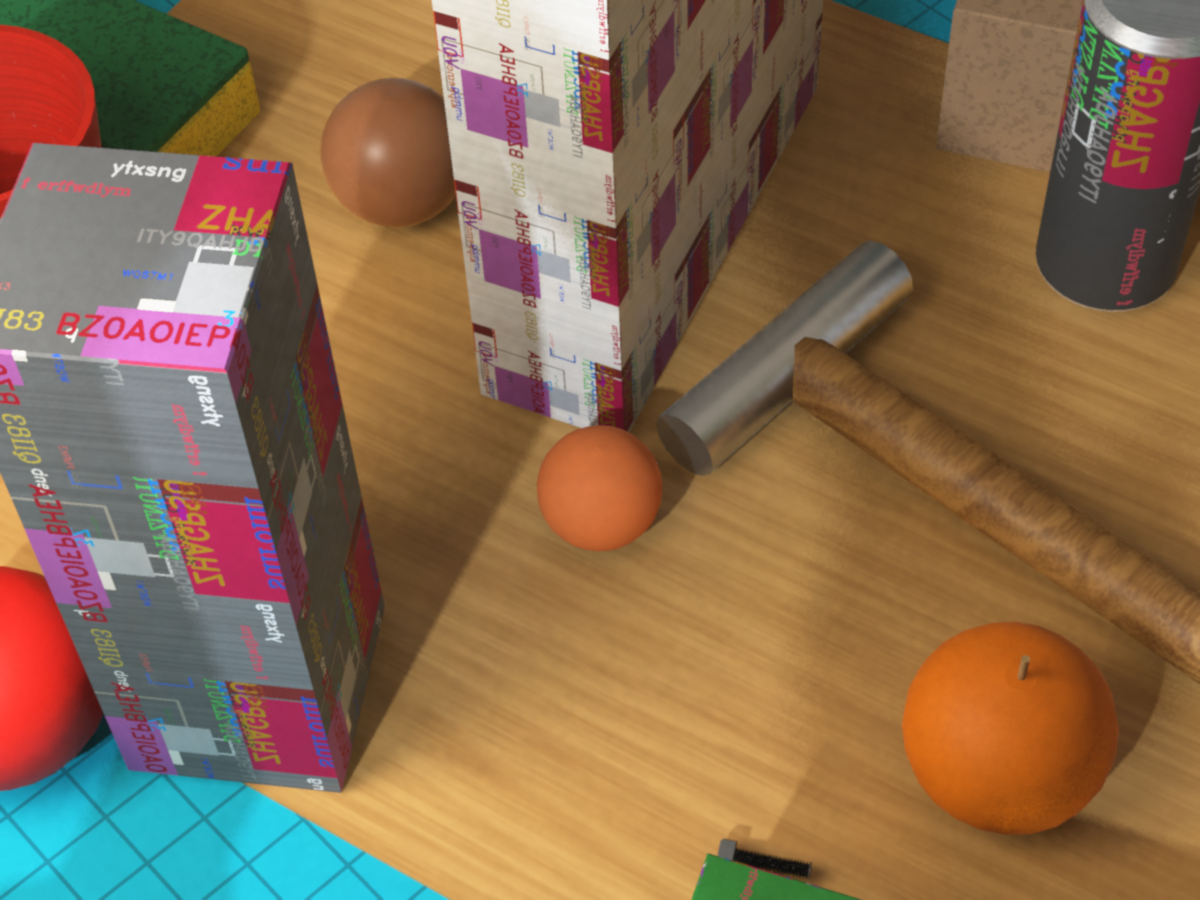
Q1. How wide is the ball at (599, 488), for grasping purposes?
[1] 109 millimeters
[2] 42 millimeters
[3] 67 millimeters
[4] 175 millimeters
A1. [2]

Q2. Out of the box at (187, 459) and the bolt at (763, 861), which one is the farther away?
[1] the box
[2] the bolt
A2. [2]

